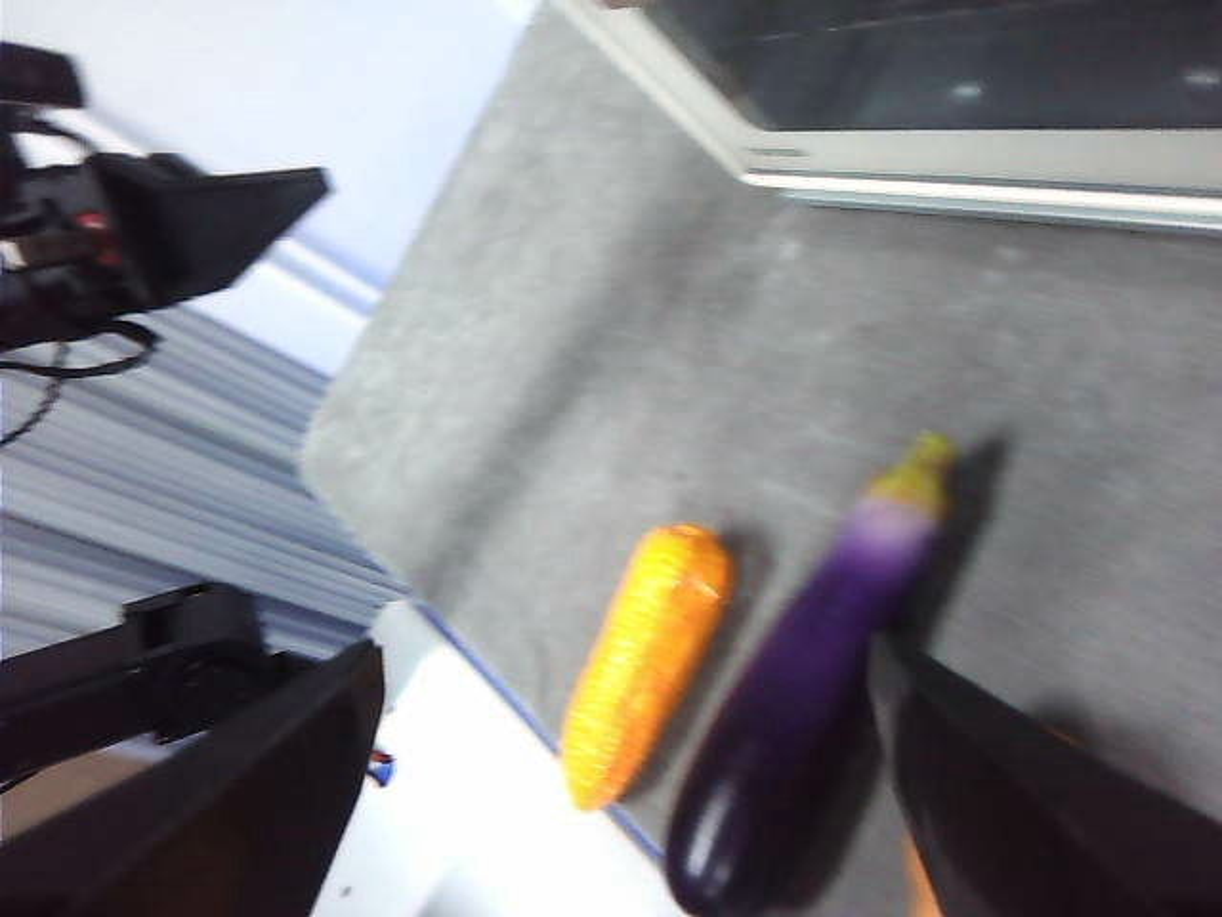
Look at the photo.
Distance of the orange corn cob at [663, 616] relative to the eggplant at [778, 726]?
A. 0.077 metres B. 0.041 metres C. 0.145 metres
A. 0.077 metres

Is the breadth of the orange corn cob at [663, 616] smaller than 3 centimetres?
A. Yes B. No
B. No

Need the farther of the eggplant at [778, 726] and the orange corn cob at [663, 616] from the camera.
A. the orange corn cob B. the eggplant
A. the orange corn cob

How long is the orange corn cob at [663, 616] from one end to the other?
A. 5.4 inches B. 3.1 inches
A. 5.4 inches

